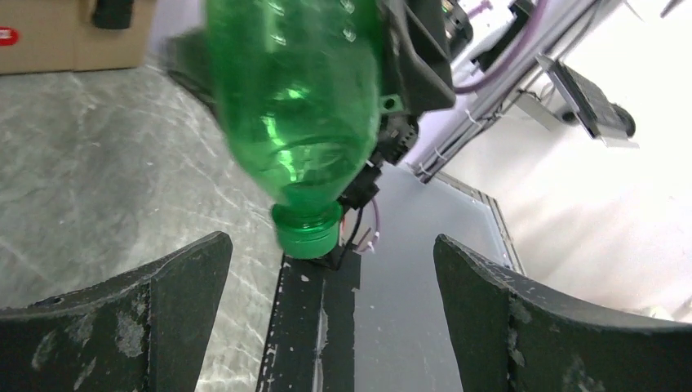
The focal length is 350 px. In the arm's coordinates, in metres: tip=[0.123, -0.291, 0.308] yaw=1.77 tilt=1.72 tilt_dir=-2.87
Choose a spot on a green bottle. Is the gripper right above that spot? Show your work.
Green bottle: at (302, 122)
Where the gripper would land: below the image
Offset right in the image ≈ -0.033 m
Offset up in the image ≈ 0.004 m
Image right, in the arm's axes = (cos(yaw), sin(yaw)) = (cos(1.77), sin(1.77)) = (-0.198, 0.980)
Image up, in the arm's axes = (-sin(yaw), cos(yaw)) = (-0.980, -0.198)
Move = offset right × image right + offset up × image up = -0.033 × (-0.198, 0.980) + 0.004 × (-0.980, -0.198) = (0.003, -0.033) m
Target = tip + move = (0.123, -0.291) + (0.003, -0.033) = (0.126, -0.324) m
Length of the move = √(0.003² + (-0.033)²) = 0.033 m
Lined up (within 0.02 m)? 0.033 ≥ 0.02, so no
